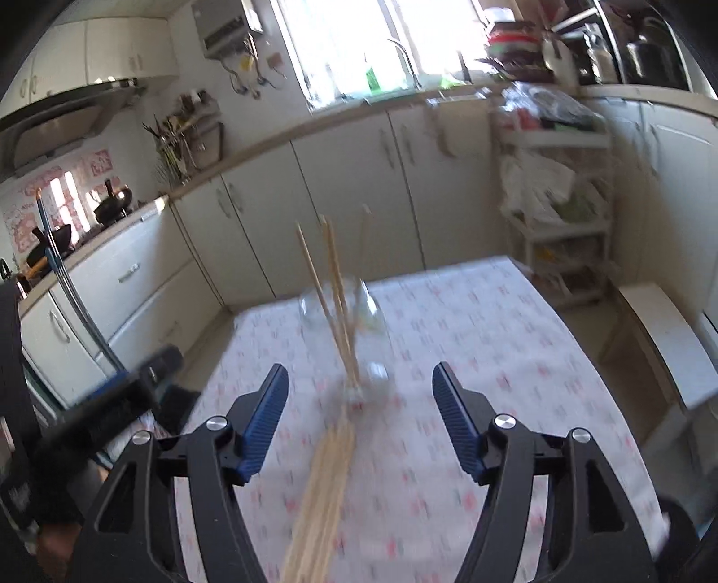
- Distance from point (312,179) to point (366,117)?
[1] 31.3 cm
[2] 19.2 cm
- [1]
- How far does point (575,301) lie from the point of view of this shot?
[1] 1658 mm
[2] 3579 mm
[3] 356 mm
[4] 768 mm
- [4]
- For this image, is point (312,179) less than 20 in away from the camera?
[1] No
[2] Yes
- [1]
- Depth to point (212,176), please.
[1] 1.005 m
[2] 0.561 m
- [1]
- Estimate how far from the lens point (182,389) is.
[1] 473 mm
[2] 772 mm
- [2]
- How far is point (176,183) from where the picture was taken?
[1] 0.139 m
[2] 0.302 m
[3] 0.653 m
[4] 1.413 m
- [4]
